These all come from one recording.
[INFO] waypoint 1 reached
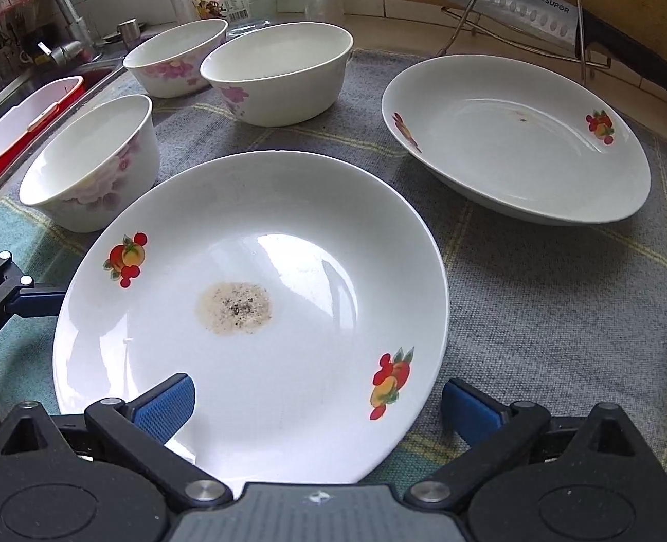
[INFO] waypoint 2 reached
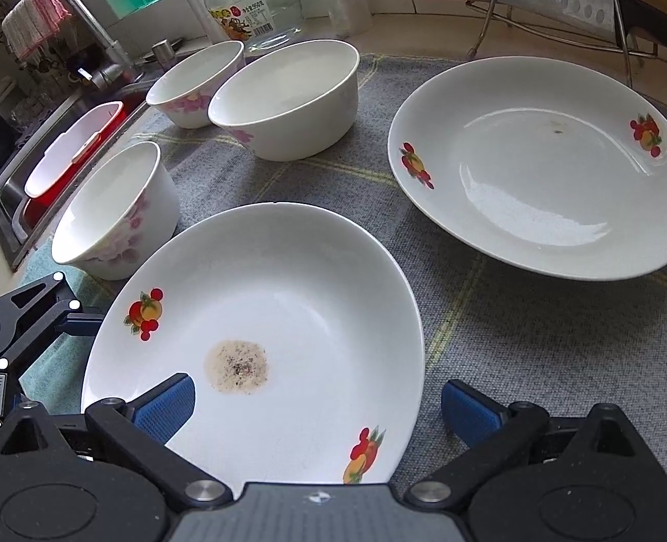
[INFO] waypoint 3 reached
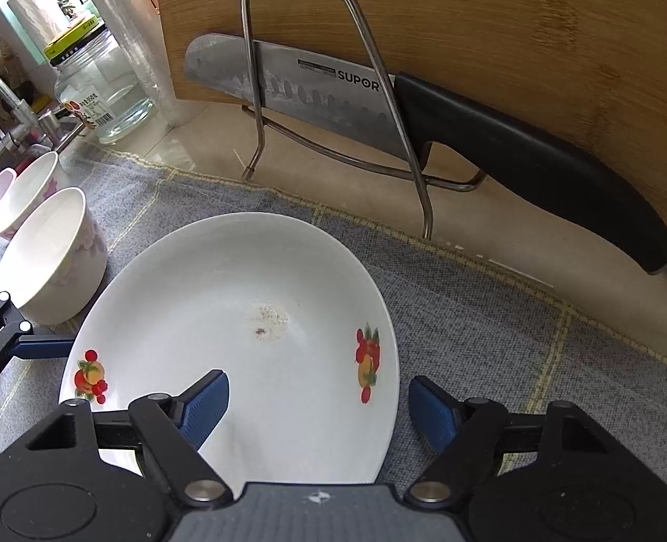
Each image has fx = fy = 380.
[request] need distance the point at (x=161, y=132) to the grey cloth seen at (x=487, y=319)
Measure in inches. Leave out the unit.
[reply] 14.1
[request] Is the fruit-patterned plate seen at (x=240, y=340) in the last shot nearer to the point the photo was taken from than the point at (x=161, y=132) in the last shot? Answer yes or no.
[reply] Yes.
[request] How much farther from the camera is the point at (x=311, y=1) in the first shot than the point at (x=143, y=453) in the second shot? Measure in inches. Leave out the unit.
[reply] 12.0
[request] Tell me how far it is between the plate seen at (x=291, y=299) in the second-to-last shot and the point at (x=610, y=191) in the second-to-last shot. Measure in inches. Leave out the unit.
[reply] 7.5
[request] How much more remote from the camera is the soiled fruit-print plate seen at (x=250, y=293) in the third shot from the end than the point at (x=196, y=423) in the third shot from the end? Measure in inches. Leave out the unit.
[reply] 1.4
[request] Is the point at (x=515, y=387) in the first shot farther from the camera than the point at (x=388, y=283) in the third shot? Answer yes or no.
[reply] No.
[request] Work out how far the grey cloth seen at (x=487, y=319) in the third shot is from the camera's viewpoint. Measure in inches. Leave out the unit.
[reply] 6.6
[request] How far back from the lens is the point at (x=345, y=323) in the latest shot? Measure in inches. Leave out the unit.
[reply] 6.6
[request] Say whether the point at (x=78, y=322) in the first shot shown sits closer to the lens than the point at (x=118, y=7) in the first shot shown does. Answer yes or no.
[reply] Yes.
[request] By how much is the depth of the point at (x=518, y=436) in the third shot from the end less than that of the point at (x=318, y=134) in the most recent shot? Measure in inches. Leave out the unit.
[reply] 7.9
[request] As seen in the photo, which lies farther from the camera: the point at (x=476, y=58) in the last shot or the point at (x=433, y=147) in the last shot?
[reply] point at (x=433, y=147) in the last shot
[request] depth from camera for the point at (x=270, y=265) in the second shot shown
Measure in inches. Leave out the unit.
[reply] 7.9
